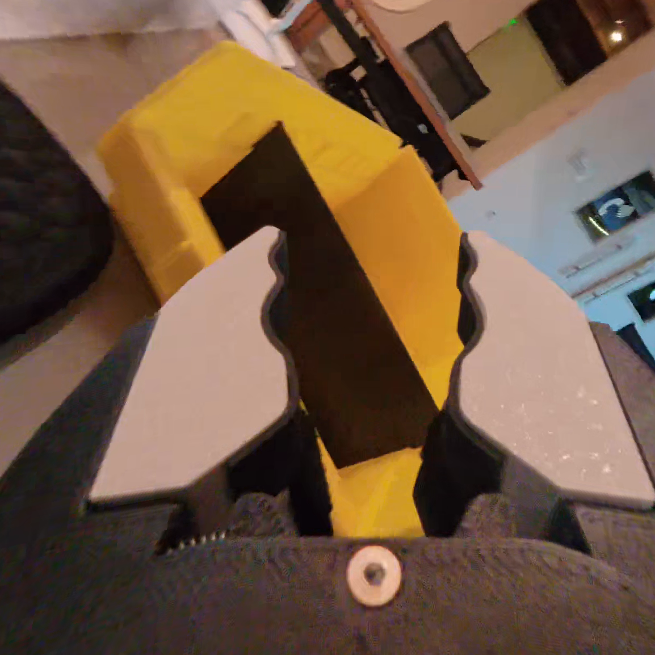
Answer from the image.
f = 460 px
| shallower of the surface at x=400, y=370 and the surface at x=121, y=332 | the surface at x=121, y=332 |
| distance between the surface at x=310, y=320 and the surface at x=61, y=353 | 5 inches |
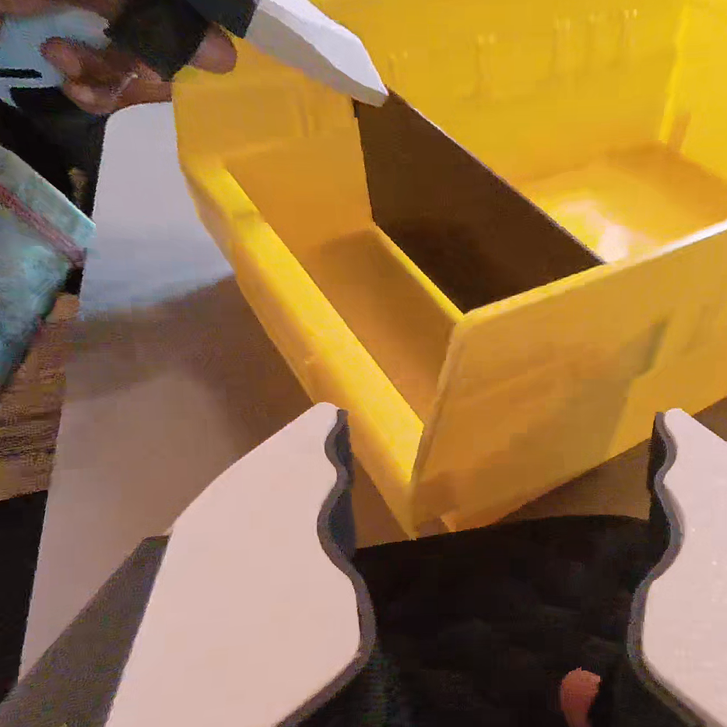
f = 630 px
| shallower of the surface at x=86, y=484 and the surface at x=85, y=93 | the surface at x=86, y=484 |
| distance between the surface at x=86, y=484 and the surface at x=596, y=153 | 13 inches |
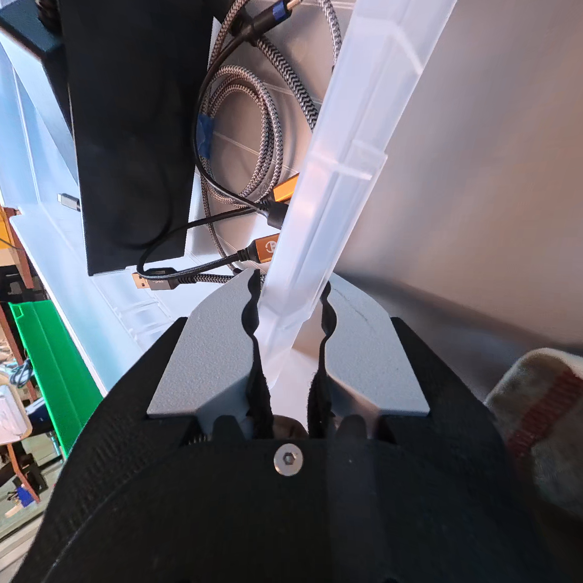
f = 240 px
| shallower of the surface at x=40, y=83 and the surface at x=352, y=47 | the surface at x=352, y=47 |
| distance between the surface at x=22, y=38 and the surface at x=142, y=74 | 2 inches |
